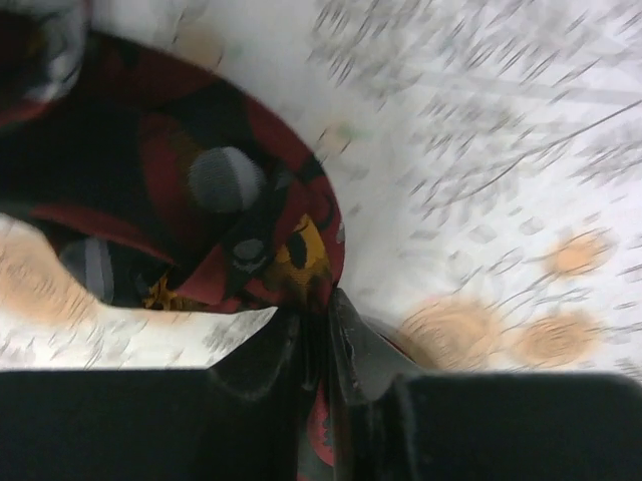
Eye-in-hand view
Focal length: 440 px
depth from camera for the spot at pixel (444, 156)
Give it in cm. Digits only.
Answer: 11.8
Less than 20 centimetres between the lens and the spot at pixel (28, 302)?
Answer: Yes
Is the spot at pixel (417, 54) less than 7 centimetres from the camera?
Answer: No
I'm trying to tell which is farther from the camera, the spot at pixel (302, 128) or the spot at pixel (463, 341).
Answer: spot at pixel (463, 341)
